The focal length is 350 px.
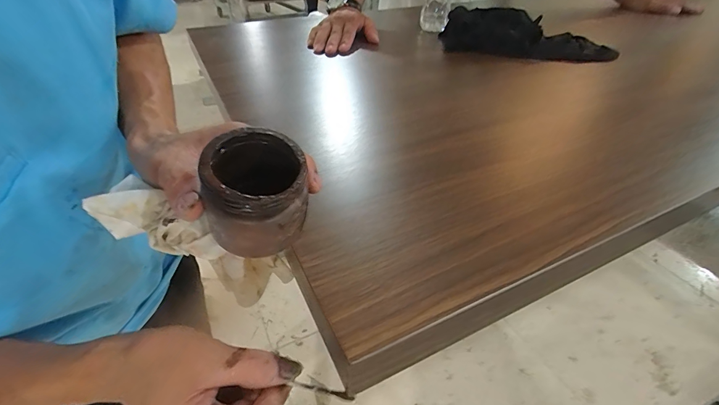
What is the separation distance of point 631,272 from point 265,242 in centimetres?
179.4

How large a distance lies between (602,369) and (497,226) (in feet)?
4.309

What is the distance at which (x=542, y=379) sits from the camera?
1.190 metres

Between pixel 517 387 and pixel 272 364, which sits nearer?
pixel 272 364

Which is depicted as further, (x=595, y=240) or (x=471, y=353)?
(x=471, y=353)

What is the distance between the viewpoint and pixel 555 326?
133.2cm

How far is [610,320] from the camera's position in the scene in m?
1.353

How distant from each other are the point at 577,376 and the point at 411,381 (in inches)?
22.37

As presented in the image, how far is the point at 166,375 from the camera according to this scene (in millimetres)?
203

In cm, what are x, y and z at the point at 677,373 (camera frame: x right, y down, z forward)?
(108.2, 58.2, 122.2)

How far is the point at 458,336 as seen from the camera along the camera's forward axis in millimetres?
230

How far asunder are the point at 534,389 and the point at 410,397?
0.414 meters

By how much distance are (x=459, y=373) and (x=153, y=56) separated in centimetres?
123.2

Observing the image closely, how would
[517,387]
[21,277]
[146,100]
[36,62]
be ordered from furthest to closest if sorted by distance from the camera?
[517,387] → [146,100] → [21,277] → [36,62]

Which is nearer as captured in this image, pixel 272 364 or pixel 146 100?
pixel 272 364

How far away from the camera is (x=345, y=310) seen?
0.703 feet

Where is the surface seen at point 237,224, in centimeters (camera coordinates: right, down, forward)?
(-6.2, 1.1, 17.6)

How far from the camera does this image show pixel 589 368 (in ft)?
4.008

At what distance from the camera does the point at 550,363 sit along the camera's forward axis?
1231mm

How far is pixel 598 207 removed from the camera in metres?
0.289

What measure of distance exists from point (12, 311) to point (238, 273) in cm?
15.0

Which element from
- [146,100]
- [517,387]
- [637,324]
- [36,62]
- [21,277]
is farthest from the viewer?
[637,324]

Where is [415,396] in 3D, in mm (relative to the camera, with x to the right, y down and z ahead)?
(176, 612, 1112)
